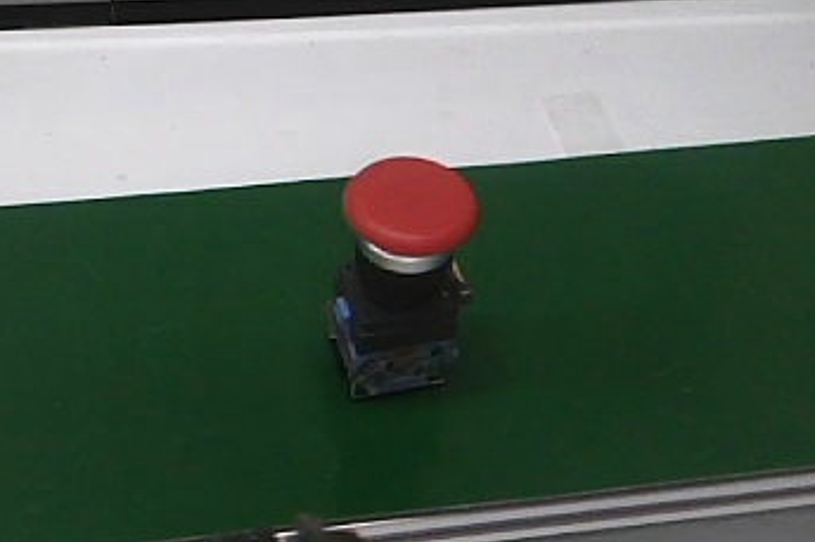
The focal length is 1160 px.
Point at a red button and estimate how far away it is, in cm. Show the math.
Position in the image: (413, 207)
Edge pixels: (344, 207), (477, 207)
Apparent span = 477 - 344 = 133 px
Actual span ~ 3.7 cm
Distance = focal length * actual span / apparent span = 1160 * 3.7 / 133 = 32.3 cm
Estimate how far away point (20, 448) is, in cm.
35.6
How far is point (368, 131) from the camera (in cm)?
56.0
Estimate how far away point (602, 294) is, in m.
0.406
